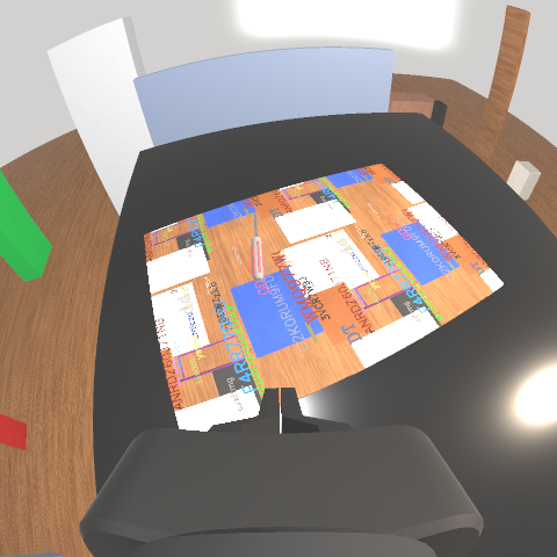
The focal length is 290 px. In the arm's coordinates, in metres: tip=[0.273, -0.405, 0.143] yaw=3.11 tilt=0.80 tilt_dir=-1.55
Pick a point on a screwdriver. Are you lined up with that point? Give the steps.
Screwdriver: at (257, 255)
Spot straight below the gripper: (287, 426)
Error right in the picture ≈ -0.027 m
Error up in the picture ≈ 0.163 m
Picture right, in the arm's axes = (cos(yaw), sin(yaw)) = (cos(3.11), sin(3.11)) = (-1.000, 0.032)
Picture up, in the arm's axes = (-sin(yaw), cos(yaw)) = (-0.032, -1.000)
Move = error right × picture right + error up × picture up = -0.027 × (-1.000, 0.032) + 0.163 × (-0.032, -1.000) = (0.022, -0.164) m
New position = tip + move = (0.273, -0.405) + (0.022, -0.164) = (0.295, -0.569) m
Distance to move = √(0.022² + (-0.164)²) = 0.165 m
Lined up (within 0.02 m)? 0.165 ≥ 0.02, so no
